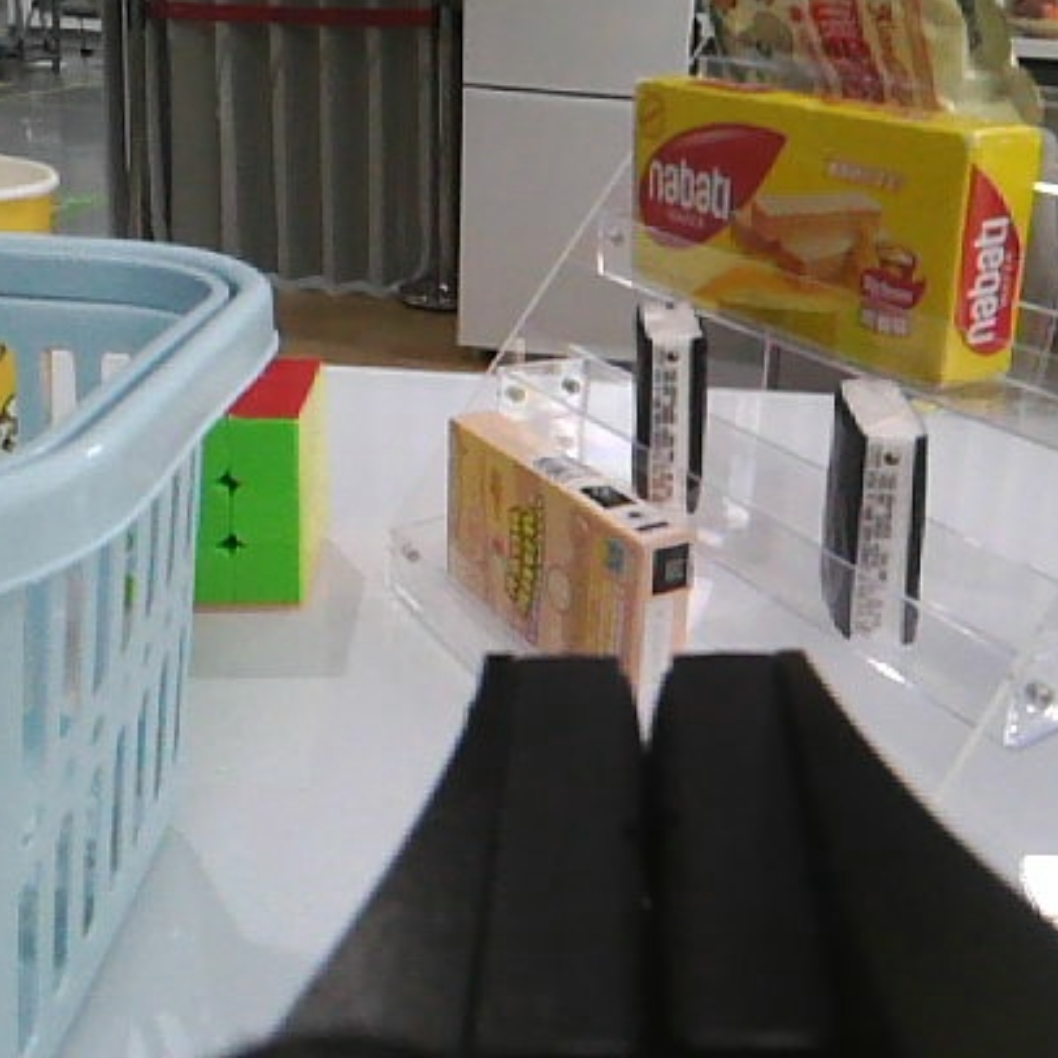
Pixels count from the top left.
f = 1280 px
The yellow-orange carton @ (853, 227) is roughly 93 millimeters across.
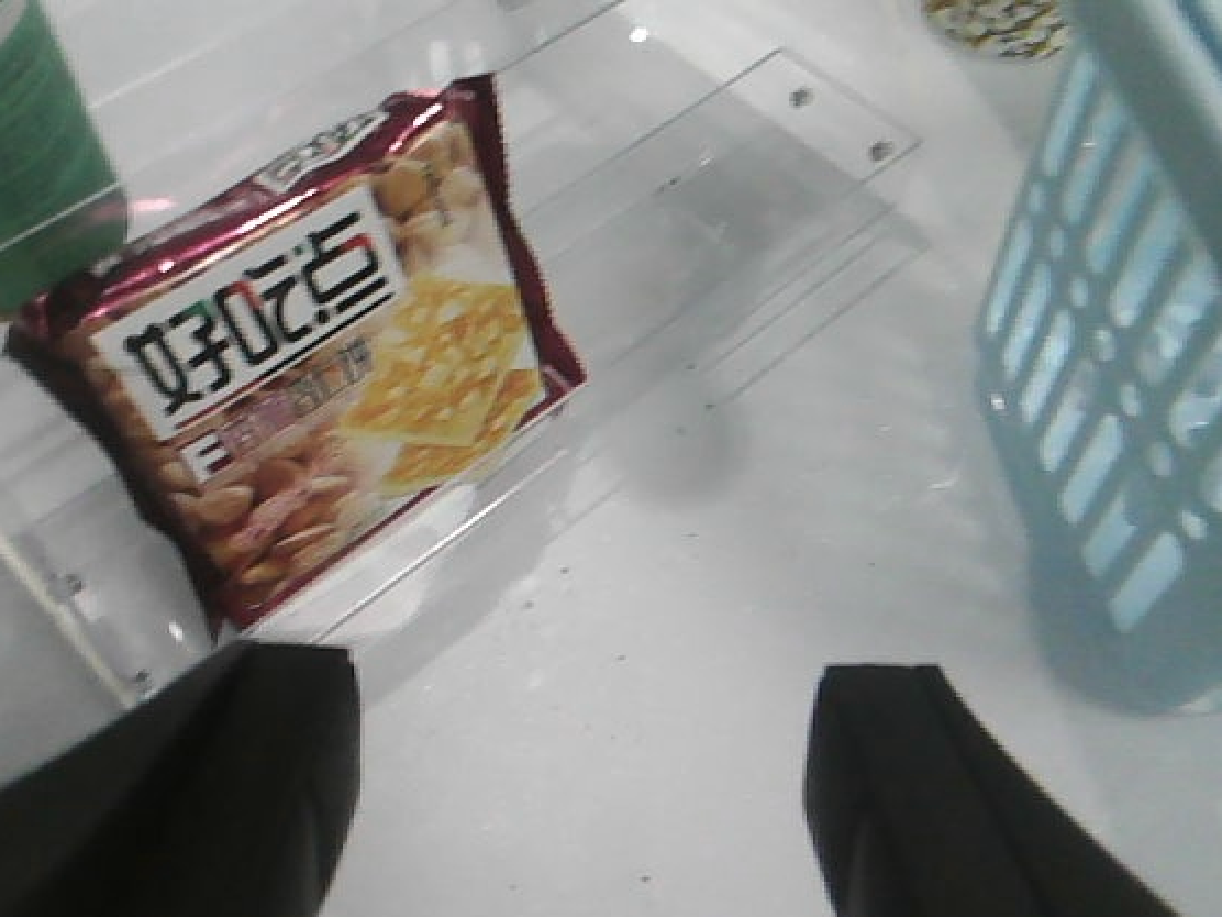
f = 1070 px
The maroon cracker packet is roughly 135 millimeters across.
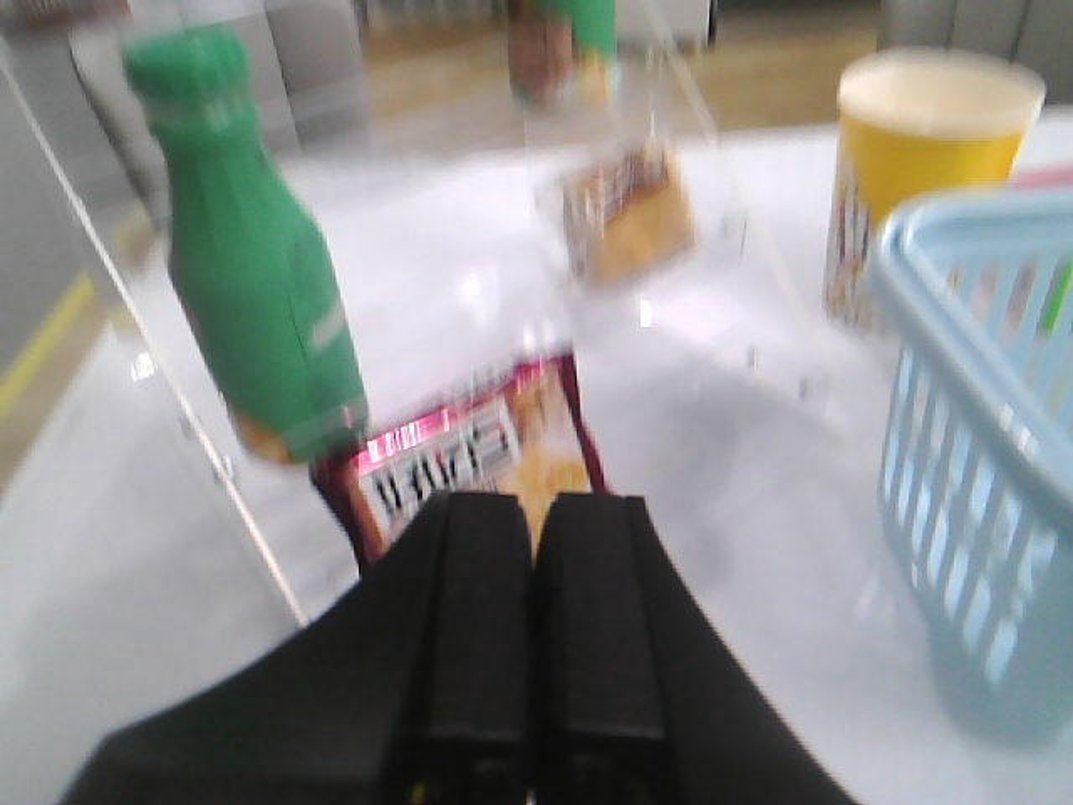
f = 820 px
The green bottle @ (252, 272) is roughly 60 millimeters across.
